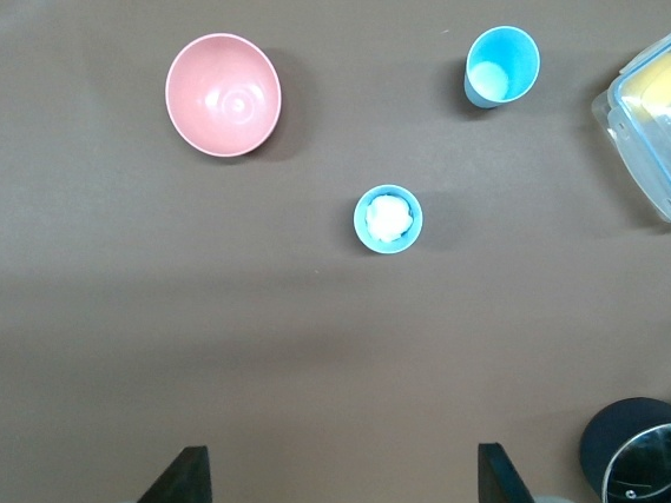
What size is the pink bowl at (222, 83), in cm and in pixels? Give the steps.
Physical size ~ 13.4 cm
Edge pixels: (182, 136), (264, 54)
Size in pixels = sqrt((264 - 182)**2 + (136 - 54)**2) = 116 px
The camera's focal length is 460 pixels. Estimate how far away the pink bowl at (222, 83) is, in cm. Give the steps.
Distance = focal length * physical size / size in pixels = 460 * 13.4 / 116 = 53.1 cm
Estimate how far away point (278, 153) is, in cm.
58.0
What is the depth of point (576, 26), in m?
0.541
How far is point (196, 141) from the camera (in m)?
0.537
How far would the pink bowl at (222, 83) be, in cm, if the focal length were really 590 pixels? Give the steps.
Distance = focal length * physical size / size in pixels = 590 * 13.4 / 116 = 68.2 cm
